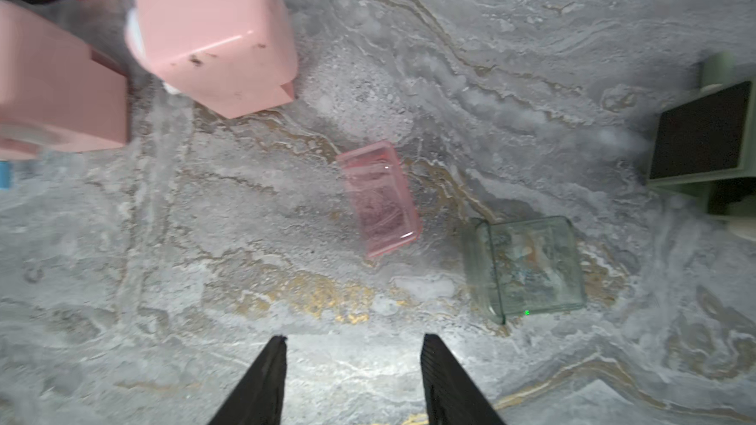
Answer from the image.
horizontal and vertical end effector correction for the pink pencil sharpener at (213, 29) (inches) = 3 to the left, 4 up
the pink pencil sharpener at (213, 29) forward separation from fingertips along the approach axis (inches) = 3
